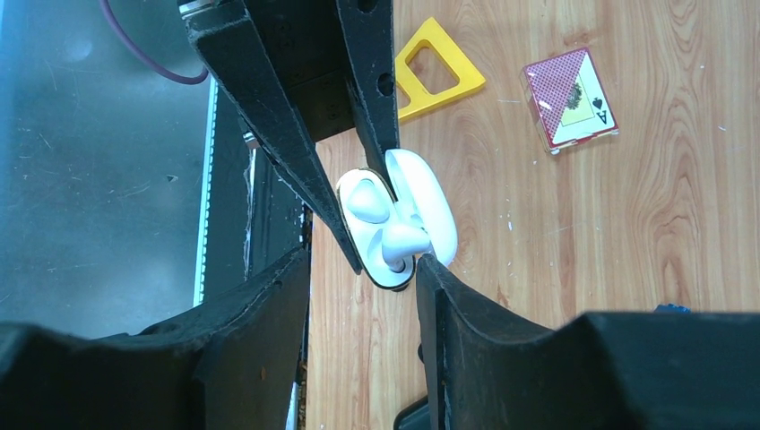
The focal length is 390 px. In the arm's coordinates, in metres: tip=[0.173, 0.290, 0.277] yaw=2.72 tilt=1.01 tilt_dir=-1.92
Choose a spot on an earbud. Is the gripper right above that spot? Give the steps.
Earbud: pixel (365, 203)
Where the gripper would land: (364, 259)
Error right in the image: about 0.002 m
Error up in the image: about 0.023 m
Image right, in the arm's axes = (cos(yaw), sin(yaw)) = (cos(2.72), sin(2.72)) = (-0.912, 0.409)
Image up, in the arm's axes = (-sin(yaw), cos(yaw)) = (-0.409, -0.912)
Move = error right * image right + error up * image up = 0.002 * (-0.912, 0.409) + 0.023 * (-0.409, -0.912) = (-0.011, -0.020) m
Target = tip + move = (0.173, 0.290) + (-0.011, -0.020) = (0.162, 0.270) m
Length of the move = sqrt((-0.011)^2 + (-0.020)^2) = 0.023 m
Lined up (within 0.02 m)? 0.023 >= 0.02, so no
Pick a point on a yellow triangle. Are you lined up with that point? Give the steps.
Yellow triangle: pixel (431, 38)
Where the gripper would land: (364, 259)
Error right in the image: about 0.034 m
Error up in the image: about 0.239 m
Image right, in the arm's axes = (cos(yaw), sin(yaw)) = (cos(2.72), sin(2.72)) = (-0.912, 0.409)
Image up, in the arm's axes = (-sin(yaw), cos(yaw)) = (-0.409, -0.912)
Move = error right * image right + error up * image up = 0.034 * (-0.912, 0.409) + 0.239 * (-0.409, -0.912) = (-0.129, -0.204) m
Target = tip + move = (0.173, 0.290) + (-0.129, -0.204) = (0.044, 0.086) m
Length of the move = sqrt((-0.129)^2 + (-0.204)^2) = 0.241 m
Lined up (within 0.02 m)? 0.241 >= 0.02, so no
